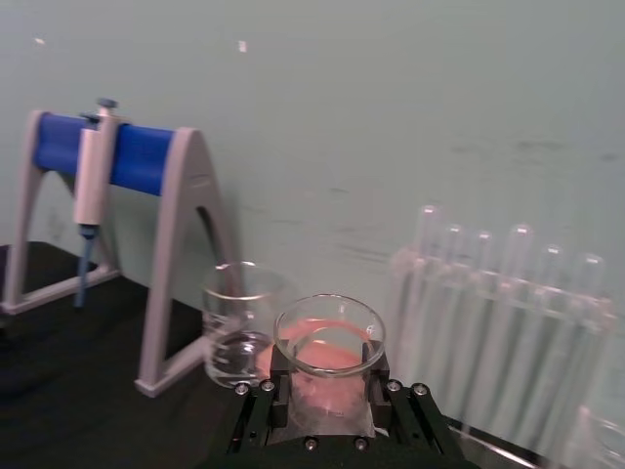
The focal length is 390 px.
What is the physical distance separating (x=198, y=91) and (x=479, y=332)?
0.416 meters

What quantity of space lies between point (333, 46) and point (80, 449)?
437mm

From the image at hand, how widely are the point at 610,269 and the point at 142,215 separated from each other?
0.581 meters

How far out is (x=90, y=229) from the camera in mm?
421

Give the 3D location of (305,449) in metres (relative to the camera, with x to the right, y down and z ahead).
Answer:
(-0.001, 0.056, 0.100)

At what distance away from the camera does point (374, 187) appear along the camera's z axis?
1.263 feet

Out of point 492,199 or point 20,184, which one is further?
point 20,184

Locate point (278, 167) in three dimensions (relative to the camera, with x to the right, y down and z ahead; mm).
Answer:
(-36, -77, 439)

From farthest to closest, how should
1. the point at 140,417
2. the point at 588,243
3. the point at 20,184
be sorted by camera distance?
the point at 20,184, the point at 140,417, the point at 588,243

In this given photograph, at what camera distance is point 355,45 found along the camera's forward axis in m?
0.357

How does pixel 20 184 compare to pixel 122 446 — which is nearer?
pixel 122 446

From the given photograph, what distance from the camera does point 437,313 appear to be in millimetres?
378

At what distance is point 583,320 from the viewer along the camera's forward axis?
29.3 cm

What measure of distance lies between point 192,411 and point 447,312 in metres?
0.274

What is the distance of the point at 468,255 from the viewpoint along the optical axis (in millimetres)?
345

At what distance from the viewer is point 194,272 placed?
1.841 ft

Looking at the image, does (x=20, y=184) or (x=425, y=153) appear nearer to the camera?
(x=425, y=153)

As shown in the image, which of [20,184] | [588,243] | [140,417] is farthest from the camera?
[20,184]

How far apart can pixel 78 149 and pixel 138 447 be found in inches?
13.38

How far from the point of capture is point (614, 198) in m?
0.286

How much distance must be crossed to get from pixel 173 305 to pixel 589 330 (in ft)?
1.688

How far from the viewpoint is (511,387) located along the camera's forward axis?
0.358 metres

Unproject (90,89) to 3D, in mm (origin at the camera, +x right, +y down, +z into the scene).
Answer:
(-336, -223, 583)
